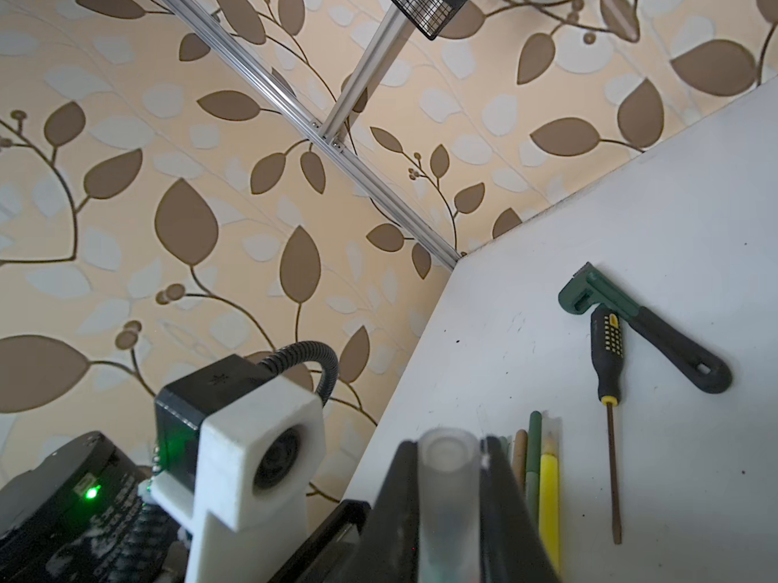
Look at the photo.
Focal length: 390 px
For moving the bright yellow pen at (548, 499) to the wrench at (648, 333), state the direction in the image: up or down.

up

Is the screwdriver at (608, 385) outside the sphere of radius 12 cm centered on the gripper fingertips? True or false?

true

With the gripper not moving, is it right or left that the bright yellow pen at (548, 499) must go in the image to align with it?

left

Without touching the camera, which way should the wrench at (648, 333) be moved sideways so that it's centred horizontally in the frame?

left

